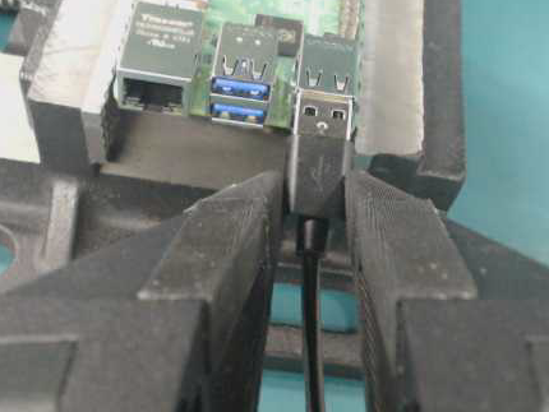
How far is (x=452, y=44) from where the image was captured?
0.24 meters

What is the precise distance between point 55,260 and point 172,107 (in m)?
0.06

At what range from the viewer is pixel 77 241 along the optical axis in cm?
23.4

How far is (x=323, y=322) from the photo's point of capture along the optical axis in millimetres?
241

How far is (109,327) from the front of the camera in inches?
3.41

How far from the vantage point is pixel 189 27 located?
0.20 metres

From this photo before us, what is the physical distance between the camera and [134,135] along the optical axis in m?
0.23

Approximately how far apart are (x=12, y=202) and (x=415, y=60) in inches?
4.70

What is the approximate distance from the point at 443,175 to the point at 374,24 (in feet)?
0.17

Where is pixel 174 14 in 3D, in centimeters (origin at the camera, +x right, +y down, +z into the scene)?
(-2.4, -4.6, 20.0)

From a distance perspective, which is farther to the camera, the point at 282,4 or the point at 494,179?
the point at 494,179

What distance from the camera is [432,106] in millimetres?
228

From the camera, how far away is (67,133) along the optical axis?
0.680 ft

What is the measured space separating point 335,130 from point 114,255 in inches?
3.39

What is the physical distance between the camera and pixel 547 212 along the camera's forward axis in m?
0.28

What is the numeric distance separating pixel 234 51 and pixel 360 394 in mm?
101

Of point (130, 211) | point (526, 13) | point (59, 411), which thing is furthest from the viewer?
point (526, 13)

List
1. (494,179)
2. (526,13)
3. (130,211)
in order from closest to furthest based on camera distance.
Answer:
(130,211) → (494,179) → (526,13)

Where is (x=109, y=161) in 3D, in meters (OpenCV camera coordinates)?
(-0.044, -0.012, 0.223)

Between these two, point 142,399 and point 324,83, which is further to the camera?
point 324,83

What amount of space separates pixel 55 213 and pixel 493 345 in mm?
168

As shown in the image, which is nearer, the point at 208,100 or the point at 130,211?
the point at 208,100

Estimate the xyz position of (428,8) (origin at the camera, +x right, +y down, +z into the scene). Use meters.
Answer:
(0.047, -0.061, 0.251)
